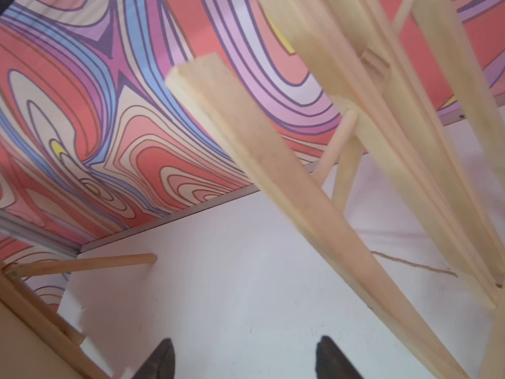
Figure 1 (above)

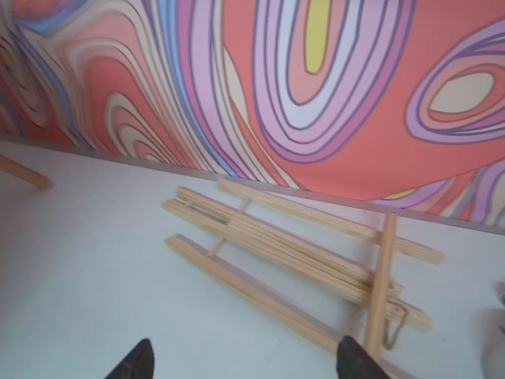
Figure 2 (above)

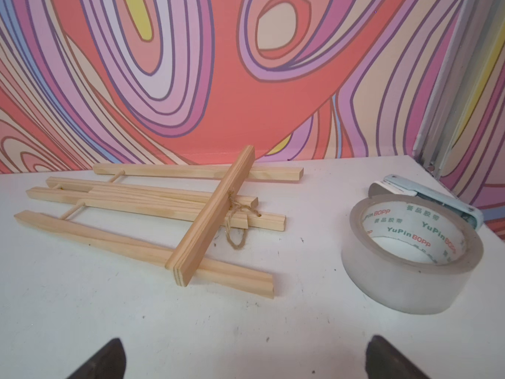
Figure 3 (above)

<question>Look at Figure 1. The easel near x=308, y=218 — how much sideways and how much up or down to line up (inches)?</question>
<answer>right by 0.9 in; up by 1.7 in</answer>
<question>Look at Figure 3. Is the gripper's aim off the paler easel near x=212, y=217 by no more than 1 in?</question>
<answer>no</answer>
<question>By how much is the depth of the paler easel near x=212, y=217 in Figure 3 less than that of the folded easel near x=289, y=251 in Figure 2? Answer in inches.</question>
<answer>4.2 in</answer>
